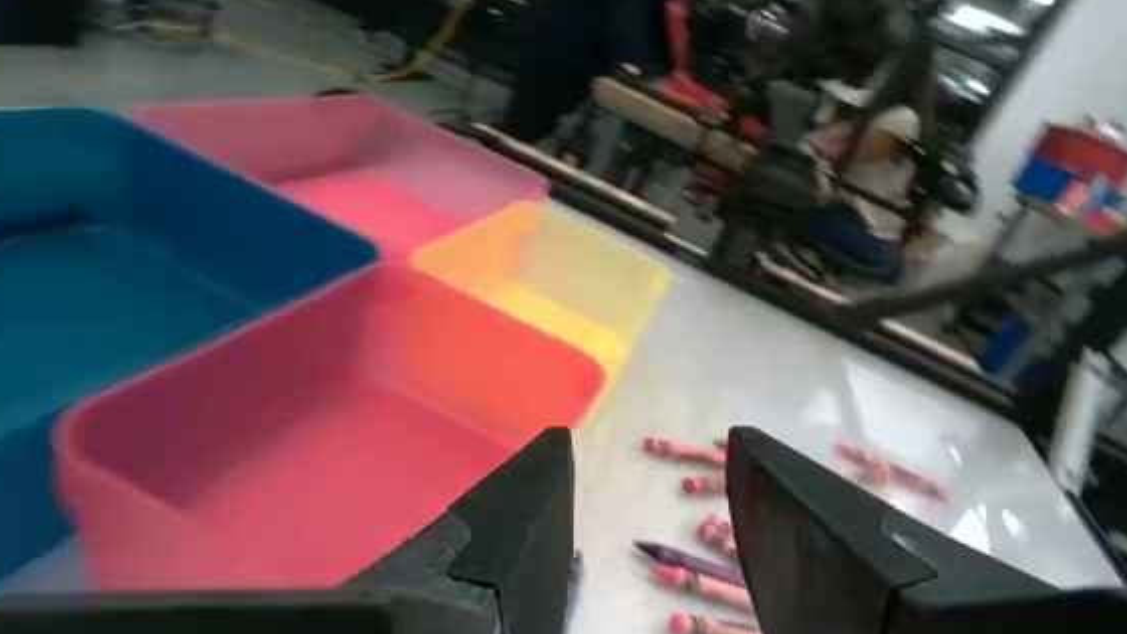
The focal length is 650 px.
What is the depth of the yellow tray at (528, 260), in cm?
50.4
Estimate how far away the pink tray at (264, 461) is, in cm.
26.4
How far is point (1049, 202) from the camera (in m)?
3.55
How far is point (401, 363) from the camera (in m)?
0.36
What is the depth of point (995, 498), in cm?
54.4
